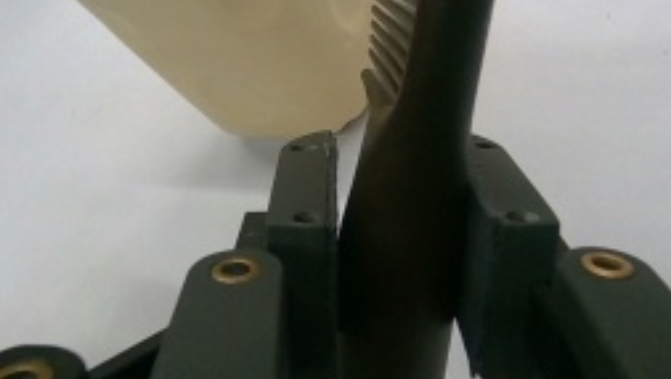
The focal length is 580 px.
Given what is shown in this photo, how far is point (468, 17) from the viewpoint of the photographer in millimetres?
77

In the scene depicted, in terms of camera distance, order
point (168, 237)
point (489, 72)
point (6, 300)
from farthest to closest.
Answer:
point (6, 300), point (168, 237), point (489, 72)

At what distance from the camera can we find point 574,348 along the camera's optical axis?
0.217 feet

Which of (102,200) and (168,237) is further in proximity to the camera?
(102,200)

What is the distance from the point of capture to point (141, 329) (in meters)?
0.261

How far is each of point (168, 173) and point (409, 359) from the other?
24.0 cm

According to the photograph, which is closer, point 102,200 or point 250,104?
point 250,104

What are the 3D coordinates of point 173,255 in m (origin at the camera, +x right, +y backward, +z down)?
(-0.077, -0.275, 0.031)

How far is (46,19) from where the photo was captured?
1.569 feet

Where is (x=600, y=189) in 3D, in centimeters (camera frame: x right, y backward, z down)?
(9.0, -19.3, 0.0)

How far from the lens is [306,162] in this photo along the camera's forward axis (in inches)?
3.93

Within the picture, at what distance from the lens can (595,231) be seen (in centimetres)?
18.7

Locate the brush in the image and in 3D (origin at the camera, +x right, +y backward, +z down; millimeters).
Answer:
(412, 173), at (11, -84, -2)

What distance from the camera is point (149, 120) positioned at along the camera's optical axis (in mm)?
338

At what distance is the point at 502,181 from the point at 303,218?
3.1 centimetres

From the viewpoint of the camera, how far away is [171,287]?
26.5 centimetres

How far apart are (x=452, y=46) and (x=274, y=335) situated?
0.045 metres

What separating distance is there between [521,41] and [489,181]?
17.3 centimetres
